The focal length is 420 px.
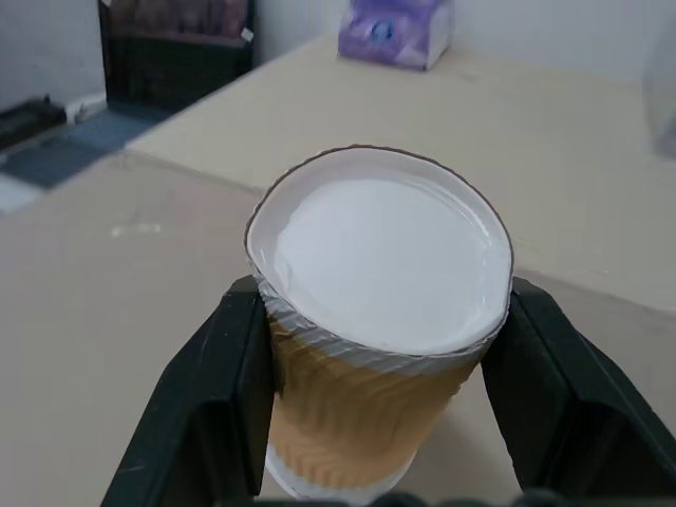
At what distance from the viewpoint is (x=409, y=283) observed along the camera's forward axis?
79 mm

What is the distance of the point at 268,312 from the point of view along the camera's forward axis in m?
0.08

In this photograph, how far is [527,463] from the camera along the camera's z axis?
7.0cm

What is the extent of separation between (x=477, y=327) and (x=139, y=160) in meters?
0.34

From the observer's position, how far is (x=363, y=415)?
0.08 m

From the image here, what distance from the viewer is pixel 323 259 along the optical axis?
81 millimetres

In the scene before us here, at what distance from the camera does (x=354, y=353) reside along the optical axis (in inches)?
2.63

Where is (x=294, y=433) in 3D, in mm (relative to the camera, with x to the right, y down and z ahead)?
(-9, 38, 90)

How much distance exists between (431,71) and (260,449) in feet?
1.96

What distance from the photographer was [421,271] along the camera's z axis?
82 mm

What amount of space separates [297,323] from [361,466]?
0.146ft

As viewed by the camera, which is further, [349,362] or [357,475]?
[357,475]

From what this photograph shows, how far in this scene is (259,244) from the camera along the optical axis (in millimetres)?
82

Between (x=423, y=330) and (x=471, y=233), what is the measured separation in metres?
0.03

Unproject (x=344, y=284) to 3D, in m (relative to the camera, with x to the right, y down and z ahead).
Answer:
(0.001, 0.005, 0.077)

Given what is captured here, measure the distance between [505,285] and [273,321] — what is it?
0.146 ft

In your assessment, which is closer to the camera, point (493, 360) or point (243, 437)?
point (243, 437)

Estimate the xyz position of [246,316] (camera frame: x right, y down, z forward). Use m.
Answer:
(-0.016, 0.011, 0.074)

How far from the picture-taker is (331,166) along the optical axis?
99mm

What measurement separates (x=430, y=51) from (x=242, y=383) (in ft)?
1.94
